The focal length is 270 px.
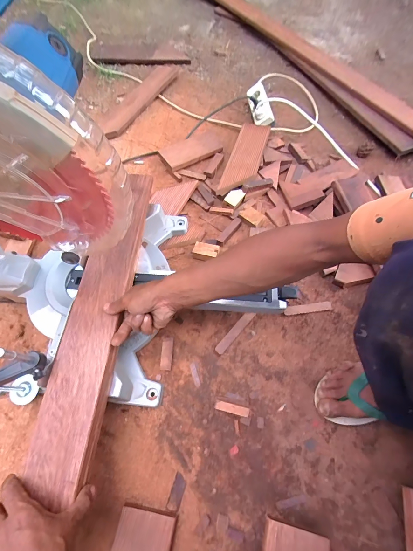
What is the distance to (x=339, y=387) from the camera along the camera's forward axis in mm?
508

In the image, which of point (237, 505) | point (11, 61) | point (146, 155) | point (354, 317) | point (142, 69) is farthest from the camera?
point (142, 69)

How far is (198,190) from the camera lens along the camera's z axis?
76.7 cm

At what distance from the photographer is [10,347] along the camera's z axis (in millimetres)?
548

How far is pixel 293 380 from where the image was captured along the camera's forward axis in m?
0.54

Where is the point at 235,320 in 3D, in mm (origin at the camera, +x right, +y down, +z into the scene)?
(63, 98, 592)

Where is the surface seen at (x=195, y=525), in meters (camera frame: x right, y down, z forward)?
(-0.018, 0.407, 0.442)

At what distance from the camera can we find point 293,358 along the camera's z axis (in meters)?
0.56

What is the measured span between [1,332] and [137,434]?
351 millimetres

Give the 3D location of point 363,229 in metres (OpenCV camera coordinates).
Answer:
(0.178, -0.052, 0.306)

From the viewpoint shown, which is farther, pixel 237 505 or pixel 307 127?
pixel 307 127

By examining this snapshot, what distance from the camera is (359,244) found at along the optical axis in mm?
316

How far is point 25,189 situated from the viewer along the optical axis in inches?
11.16

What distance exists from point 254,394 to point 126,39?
1.54 metres

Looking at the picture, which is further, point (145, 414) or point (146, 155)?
point (146, 155)

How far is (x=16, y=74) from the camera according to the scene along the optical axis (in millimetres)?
211

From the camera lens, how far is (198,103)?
963 mm

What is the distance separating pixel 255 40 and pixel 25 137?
1343mm

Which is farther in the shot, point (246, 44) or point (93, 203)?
point (246, 44)

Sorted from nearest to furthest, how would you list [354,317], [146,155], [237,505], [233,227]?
[237,505] → [354,317] → [233,227] → [146,155]

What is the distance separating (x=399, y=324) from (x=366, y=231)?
0.13 m

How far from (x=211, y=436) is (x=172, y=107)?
1.00 metres

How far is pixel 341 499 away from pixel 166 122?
1.06 m
